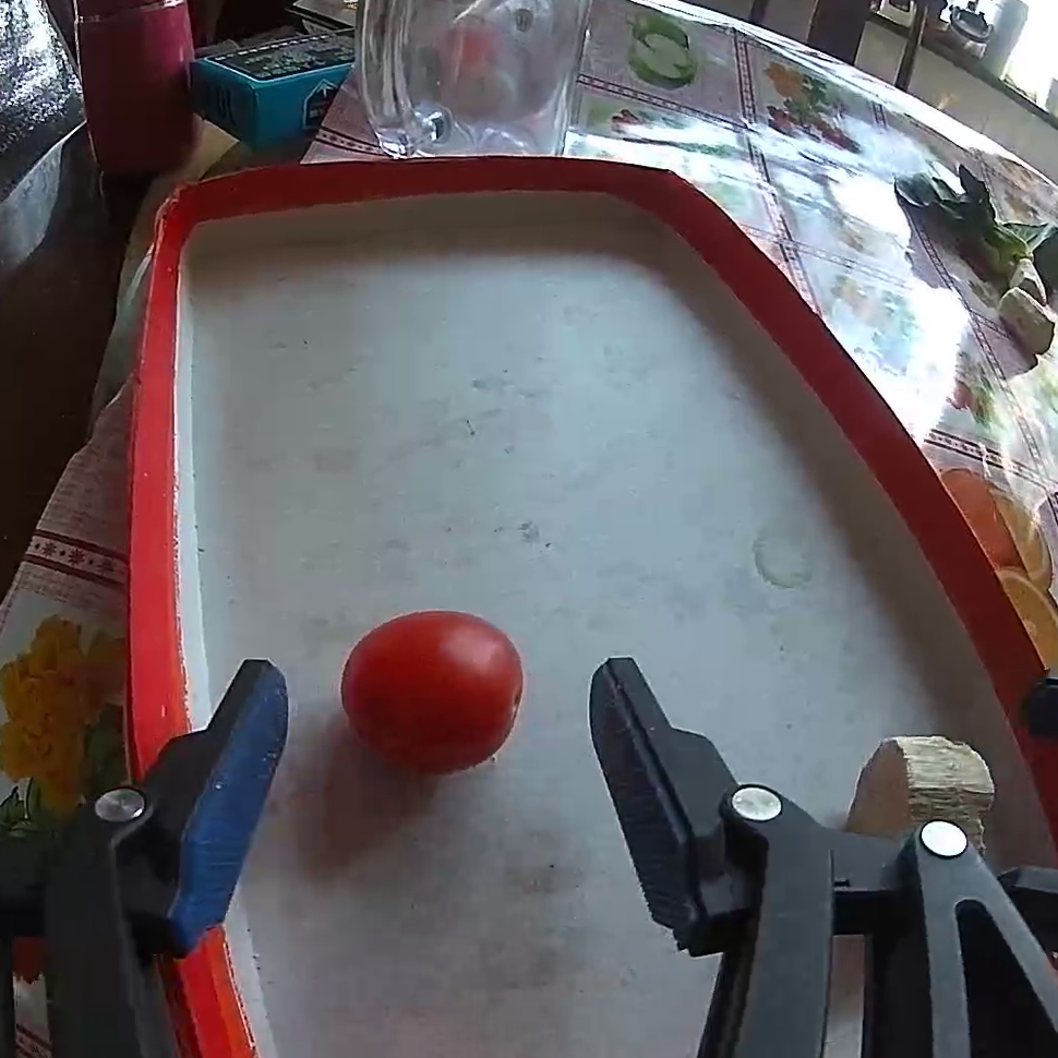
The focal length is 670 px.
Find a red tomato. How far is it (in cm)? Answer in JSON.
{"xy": [433, 692], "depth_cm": 11.5}
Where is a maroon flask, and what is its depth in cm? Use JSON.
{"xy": [133, 59], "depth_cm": 28.5}
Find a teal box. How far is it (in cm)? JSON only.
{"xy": [275, 81], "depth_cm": 27.8}
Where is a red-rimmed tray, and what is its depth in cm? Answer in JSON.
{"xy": [155, 441], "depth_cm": 14.9}
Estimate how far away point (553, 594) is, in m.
0.159
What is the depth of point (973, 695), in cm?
14.0
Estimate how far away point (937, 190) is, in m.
0.342
